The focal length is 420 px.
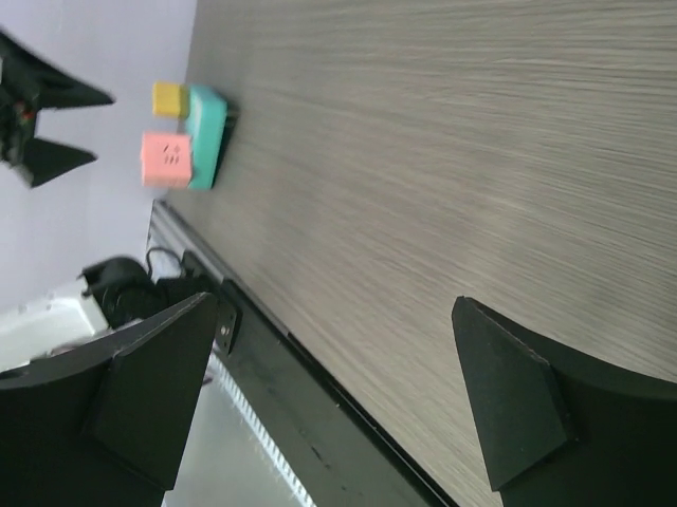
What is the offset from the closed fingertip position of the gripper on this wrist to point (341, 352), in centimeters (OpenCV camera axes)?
(0.4, 7.2, 22.4)

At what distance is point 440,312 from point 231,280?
0.326 m

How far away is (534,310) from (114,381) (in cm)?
22.4

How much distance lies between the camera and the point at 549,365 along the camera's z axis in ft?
0.271

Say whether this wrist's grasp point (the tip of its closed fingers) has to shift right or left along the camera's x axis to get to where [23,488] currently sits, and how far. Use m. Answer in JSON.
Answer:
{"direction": "left", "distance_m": 0.047}

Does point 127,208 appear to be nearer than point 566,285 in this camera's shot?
No

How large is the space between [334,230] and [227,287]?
22.4cm

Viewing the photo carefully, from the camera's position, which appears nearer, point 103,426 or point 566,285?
point 103,426

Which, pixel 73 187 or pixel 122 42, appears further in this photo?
pixel 73 187

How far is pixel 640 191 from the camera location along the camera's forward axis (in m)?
0.201

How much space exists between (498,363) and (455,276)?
180 mm

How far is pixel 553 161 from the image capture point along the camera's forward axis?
232mm

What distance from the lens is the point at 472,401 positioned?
126 millimetres

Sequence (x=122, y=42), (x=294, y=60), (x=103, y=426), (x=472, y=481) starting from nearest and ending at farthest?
1. (x=103, y=426)
2. (x=472, y=481)
3. (x=294, y=60)
4. (x=122, y=42)

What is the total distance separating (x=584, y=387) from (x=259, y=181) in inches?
17.70

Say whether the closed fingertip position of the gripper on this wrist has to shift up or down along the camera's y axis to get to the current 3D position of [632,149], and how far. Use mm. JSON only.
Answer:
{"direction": "up", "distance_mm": 69}

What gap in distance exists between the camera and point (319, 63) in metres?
0.397

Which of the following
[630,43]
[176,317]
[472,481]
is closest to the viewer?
[176,317]

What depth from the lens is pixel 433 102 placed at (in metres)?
0.296

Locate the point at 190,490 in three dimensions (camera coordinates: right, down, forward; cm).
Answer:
(-23.3, 37.2, 64.1)

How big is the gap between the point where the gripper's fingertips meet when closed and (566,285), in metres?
0.150

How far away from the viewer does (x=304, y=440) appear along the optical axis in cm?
41.1

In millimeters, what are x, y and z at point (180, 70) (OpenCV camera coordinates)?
(-272, -312, 701)

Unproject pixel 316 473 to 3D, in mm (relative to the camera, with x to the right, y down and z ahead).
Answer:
(-22, 213, 396)

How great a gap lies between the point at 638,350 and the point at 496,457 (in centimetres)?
14.1

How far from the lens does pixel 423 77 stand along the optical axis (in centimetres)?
30.2

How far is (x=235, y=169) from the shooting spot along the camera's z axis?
1.748ft
